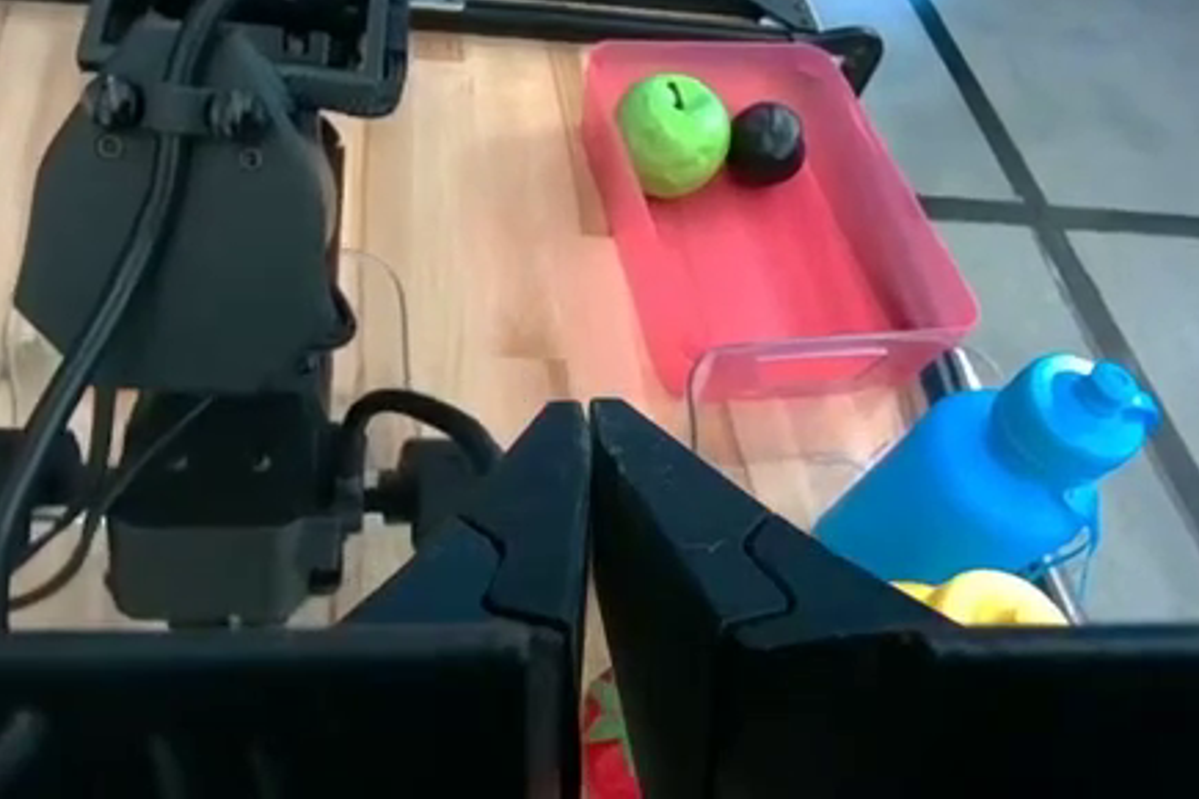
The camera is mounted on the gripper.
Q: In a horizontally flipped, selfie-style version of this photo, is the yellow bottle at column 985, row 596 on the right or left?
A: left
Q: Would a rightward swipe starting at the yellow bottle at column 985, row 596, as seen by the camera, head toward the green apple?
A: no
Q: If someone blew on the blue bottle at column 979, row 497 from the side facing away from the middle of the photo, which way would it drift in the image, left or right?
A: left
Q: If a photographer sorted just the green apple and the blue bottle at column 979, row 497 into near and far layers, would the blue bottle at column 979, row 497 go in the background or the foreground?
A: the foreground
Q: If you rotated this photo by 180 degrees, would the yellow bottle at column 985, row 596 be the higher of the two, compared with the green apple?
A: yes
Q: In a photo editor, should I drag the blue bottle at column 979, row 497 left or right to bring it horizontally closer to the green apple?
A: left
